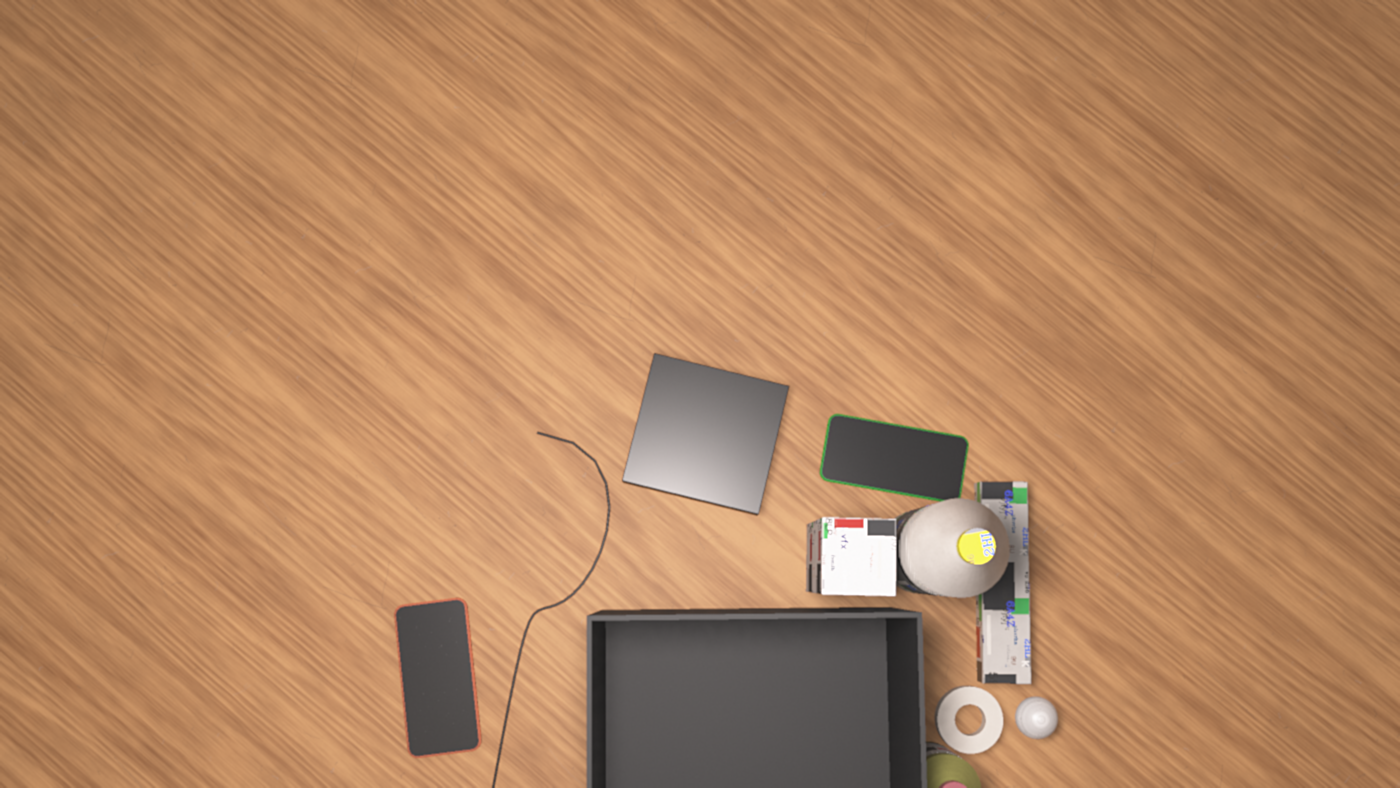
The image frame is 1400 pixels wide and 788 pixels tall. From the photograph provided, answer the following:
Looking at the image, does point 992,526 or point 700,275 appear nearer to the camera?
point 992,526

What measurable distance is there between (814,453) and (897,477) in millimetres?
90

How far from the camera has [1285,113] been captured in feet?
5.247

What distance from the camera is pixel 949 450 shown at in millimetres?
1544

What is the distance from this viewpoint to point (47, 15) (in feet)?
5.266

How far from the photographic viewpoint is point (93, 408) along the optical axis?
1553mm

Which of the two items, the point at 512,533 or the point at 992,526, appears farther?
the point at 512,533

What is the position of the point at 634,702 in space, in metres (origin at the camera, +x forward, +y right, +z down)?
(1.516, -0.068, 0.318)

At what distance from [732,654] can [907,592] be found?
7.63 inches

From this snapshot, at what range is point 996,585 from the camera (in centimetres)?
150.0

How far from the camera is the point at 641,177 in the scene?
158.7cm

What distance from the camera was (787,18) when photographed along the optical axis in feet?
5.280

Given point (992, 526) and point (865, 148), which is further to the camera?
point (865, 148)

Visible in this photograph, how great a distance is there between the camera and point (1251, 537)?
5.063 ft

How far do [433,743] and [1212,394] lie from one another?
894 mm

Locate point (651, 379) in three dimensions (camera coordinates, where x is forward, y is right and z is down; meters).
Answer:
(1.519, -0.050, -0.015)

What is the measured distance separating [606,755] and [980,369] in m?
0.563

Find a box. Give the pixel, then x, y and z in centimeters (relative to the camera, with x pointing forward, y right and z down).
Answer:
(851,556), at (134.7, 13.9, 14.9)
